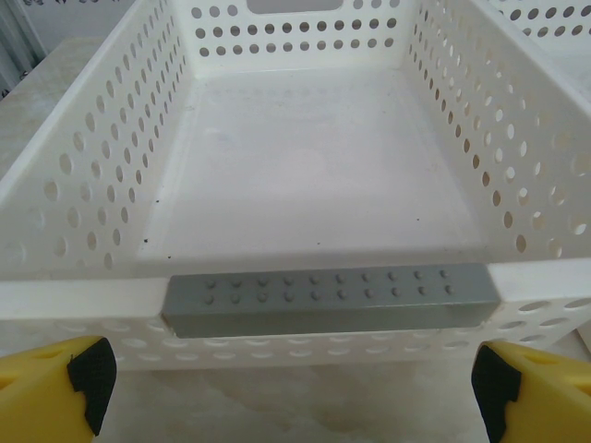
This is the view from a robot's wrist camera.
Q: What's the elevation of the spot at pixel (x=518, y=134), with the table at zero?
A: 55 mm
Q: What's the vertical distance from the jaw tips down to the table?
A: 66 mm
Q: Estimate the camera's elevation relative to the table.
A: 159 mm
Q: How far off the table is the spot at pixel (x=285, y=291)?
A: 81 mm
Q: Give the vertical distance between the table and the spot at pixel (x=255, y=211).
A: 0 mm
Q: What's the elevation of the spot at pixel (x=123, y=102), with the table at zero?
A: 57 mm
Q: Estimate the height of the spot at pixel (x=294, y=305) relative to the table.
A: 80 mm
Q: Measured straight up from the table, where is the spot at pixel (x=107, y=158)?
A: 50 mm
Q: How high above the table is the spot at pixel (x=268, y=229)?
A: 0 mm
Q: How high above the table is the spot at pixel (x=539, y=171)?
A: 53 mm
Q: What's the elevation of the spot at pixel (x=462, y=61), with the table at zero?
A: 54 mm
